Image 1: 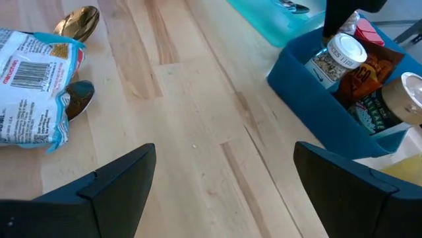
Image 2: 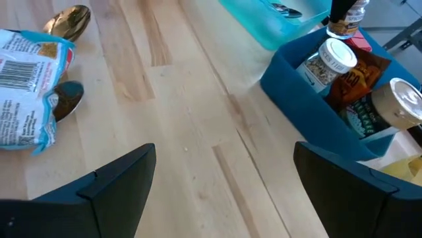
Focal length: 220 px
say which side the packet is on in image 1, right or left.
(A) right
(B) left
B

